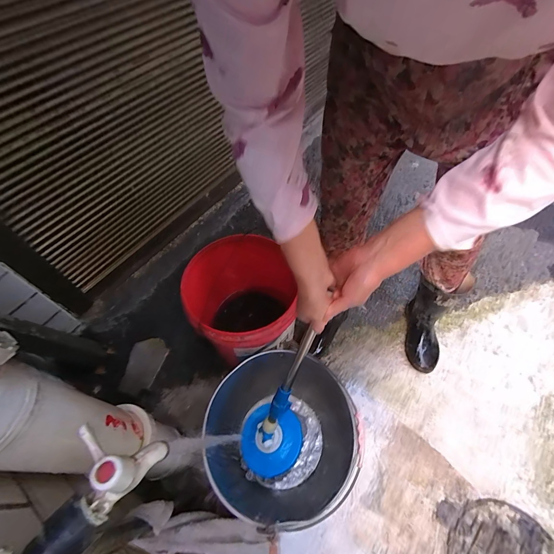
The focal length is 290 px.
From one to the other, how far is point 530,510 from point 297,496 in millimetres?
622

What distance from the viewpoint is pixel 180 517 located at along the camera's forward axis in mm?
547

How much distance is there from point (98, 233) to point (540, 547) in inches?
62.48

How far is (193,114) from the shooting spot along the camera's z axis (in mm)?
1160

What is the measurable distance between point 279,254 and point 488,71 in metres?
0.79

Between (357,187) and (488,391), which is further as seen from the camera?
(488,391)

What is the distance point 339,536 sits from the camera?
0.75 meters

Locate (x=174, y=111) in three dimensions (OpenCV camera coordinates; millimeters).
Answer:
(-379, -609, 1086)

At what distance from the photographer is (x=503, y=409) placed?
0.90 metres

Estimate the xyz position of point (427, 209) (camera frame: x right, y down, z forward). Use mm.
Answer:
(182, -83, 358)

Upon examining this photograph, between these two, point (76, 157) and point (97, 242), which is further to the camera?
point (97, 242)

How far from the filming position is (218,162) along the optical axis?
1380 mm

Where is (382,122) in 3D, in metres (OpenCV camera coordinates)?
(0.188, -0.275, 0.524)

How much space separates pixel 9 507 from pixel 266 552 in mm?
585

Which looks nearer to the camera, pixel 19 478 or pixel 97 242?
pixel 19 478

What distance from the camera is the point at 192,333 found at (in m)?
1.05

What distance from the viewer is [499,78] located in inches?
15.06

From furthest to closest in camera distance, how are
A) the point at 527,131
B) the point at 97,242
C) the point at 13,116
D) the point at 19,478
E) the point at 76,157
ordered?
the point at 97,242, the point at 76,157, the point at 13,116, the point at 19,478, the point at 527,131

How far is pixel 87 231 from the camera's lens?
3.373 feet

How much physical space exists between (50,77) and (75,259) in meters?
0.55

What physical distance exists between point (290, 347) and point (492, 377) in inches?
28.57

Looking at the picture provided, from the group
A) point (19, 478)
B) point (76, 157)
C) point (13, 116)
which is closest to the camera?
point (19, 478)

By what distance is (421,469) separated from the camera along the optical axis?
0.83 m
